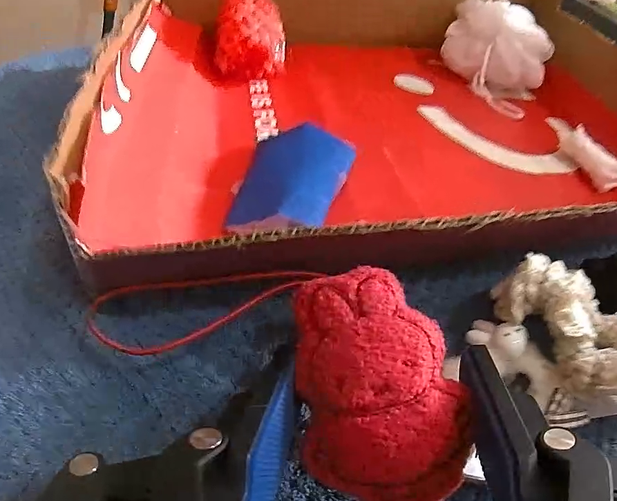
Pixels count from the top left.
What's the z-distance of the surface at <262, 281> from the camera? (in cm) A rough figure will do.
16
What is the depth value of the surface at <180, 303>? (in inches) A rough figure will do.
6
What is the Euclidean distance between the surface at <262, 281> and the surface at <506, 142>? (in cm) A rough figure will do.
19
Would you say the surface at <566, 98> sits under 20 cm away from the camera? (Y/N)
N
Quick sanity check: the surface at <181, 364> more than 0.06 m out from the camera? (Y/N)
Y
